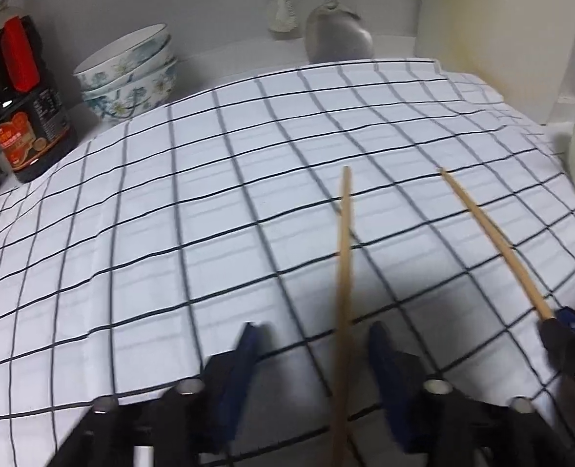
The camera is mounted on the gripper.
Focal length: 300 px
Input: Tell me the distance between the camera and the surface at (x=434, y=140).
Output: 23.0 cm
Input: Tell me the distance between the camera and the surface at (x=260, y=79).
Output: 29.2 cm
Input: Tell me the distance between the camera and the surface at (x=432, y=440).
Output: 5.3 cm
Input: Tell me the distance between the camera and the surface at (x=282, y=190).
Output: 19.7 cm
